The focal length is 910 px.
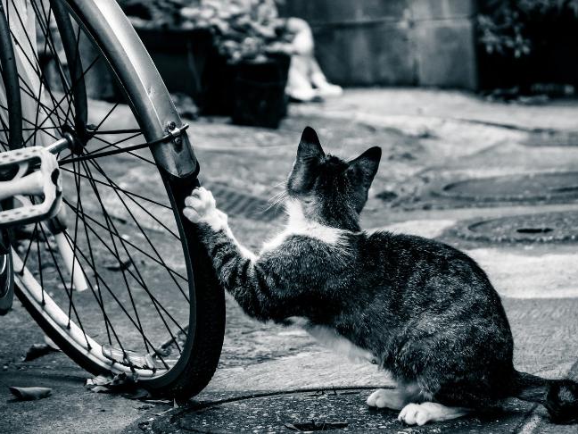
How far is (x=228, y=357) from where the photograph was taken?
10.1 ft

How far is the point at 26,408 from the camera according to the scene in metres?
2.54

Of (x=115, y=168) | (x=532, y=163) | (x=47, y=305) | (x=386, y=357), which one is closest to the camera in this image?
(x=386, y=357)

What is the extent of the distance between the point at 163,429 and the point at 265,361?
728 mm

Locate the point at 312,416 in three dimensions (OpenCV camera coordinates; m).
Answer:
(0.06, 0.52, 2.39)

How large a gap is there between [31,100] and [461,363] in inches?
68.0

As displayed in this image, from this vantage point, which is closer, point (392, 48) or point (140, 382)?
point (140, 382)

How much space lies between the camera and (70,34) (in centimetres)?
282

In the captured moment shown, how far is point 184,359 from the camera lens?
244 cm

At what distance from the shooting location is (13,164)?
6.86 ft

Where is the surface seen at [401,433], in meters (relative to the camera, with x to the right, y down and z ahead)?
(0.28, 0.54, 2.26)

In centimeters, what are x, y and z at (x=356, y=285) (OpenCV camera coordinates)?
(18, 18, 243)

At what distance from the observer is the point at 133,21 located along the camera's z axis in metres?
7.50

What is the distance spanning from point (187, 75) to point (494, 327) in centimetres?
547

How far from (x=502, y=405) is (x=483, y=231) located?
226cm

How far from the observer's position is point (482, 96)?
9.51 metres

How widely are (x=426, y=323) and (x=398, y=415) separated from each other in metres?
0.26

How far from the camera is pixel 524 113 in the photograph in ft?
27.6

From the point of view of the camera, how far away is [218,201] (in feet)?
17.0

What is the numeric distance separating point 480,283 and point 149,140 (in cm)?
94

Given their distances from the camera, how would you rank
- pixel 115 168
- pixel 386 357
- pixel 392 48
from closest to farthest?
pixel 386 357 < pixel 115 168 < pixel 392 48

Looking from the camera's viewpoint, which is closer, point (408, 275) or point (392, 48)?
point (408, 275)

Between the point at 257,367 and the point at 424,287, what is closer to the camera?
the point at 424,287
